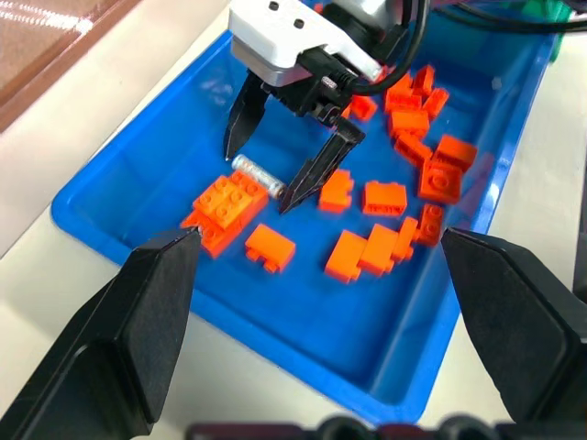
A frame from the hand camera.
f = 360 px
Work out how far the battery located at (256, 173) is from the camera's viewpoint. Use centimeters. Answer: 26.3 centimeters
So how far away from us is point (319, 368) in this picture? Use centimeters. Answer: 16.9 centimeters
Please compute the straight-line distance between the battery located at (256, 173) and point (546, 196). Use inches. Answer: 9.0 inches
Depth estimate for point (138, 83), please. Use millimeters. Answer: 321 millimeters
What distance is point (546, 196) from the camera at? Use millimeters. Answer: 283 millimeters
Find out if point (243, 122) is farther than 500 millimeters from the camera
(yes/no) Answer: no
